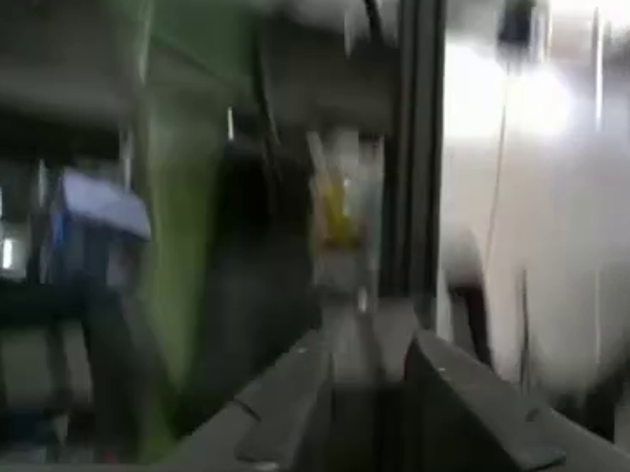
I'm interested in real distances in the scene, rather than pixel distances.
As the crow flies, the spot at pixel column 618, row 87 to the spot at pixel column 210, row 450 is 3.39 m.
From the camera's viewpoint, the closer of the spot at pixel column 210, row 450 and the spot at pixel column 341, row 75 is the spot at pixel column 210, row 450.
The range from the camera to the spot at pixel column 601, row 51 is 2.93 m.
The spot at pixel column 16, row 146 appears at a camera distance of 2.82 m.
Seen from the camera, the spot at pixel column 608, row 291 lies at a depth of 2.92 m.
The distance between the camera and the spot at pixel column 618, row 87 comes out to 2.93 m.
